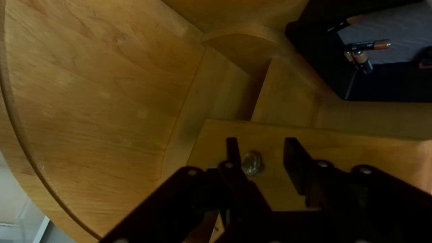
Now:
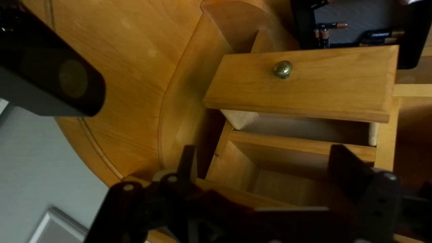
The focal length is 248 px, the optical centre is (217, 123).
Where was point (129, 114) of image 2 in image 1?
[122, 186]
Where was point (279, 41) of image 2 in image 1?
[300, 68]
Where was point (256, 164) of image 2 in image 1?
hidden
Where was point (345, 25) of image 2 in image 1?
[387, 44]
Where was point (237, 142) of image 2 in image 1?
hidden
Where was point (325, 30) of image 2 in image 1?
[359, 53]
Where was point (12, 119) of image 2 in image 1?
hidden
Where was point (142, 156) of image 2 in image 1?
hidden
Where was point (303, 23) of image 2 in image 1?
[319, 53]
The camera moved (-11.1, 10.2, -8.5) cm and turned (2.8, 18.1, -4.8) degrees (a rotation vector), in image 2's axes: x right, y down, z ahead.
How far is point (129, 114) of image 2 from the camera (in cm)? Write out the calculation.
Same point in image 1: (122, 186)
Lens distortion: small
With the camera's turn undone = (122, 186) rotated by (-2.8, -18.1, 4.8) degrees = (6, 200)
Parallax in x = 6 - 129 = -123 px
Pixels from centre = 6 - 217 = -211 px
Depth = (focal length × move right - pixels from centre × move ahead) / parallax = (248 × (-11.1) - (-211) × (-8.5)) / (-123) = (-2752.8 - 1793.5) / (-123) = -4546.3 / (-123) = 37.0 cm
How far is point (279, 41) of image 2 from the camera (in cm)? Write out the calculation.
Same point in image 1: (300, 68)
Lens distortion: small
With the camera's turn undone = (300, 68) rotated by (-2.8, -18.1, 4.8) degrees = (222, 87)
Parallax in x = 222 - 279 = -57 px
Pixels from centre = 222 - 217 = 5 px
Depth = (focal length × move right - pixels from centre × move ahead) / parallax = (248 × (-11.1) - 5 × (-8.5)) / (-57) = (-2752.8 - (-42.5)) / (-57) = -2710.3 / (-57) = 47.5 cm
